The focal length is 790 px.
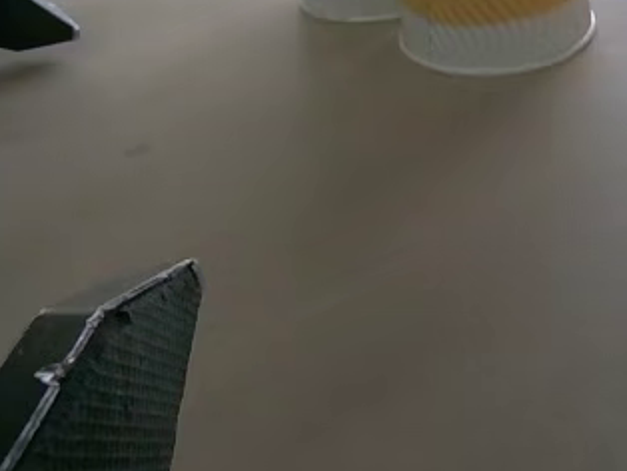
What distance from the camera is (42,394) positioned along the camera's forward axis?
0.070 metres

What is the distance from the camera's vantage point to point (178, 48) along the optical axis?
0.335m

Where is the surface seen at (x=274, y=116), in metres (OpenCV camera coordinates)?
(-0.013, -0.041, 0.272)

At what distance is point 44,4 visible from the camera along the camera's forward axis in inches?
13.53

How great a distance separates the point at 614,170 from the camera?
206mm

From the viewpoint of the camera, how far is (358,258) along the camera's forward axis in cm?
20.3

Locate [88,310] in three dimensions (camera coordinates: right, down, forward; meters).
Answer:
(-0.022, 0.007, 0.081)

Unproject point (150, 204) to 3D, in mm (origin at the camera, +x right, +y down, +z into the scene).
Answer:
(-48, -10, 246)

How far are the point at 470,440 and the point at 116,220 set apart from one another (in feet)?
0.437

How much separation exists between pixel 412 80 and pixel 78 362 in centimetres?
21.2

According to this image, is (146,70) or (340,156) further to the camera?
(146,70)

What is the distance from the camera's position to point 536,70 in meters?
0.256

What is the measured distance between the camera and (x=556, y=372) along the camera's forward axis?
0.521 ft

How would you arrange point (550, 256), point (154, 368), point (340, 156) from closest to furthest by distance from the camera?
point (154, 368) < point (550, 256) < point (340, 156)

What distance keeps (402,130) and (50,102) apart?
0.148m

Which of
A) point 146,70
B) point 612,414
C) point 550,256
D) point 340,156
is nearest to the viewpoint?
point 612,414

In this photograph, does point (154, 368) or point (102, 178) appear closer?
point (154, 368)

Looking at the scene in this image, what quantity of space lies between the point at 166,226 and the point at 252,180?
0.095 feet

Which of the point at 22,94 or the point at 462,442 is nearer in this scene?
the point at 462,442

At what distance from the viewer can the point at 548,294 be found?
0.577 ft

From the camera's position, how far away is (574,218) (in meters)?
0.195

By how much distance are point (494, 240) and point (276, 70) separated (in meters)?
0.137
